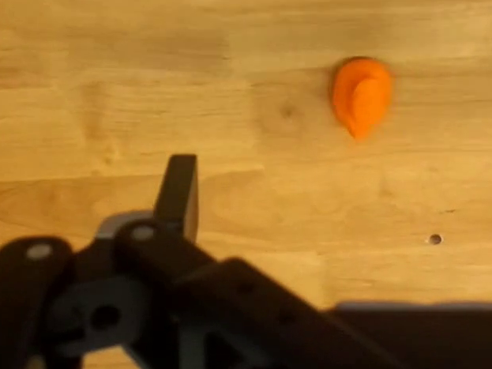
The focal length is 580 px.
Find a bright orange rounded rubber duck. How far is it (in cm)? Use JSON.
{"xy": [362, 80], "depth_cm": 36.0}
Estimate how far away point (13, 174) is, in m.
0.45
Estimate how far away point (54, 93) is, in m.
0.42
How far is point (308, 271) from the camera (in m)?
0.46
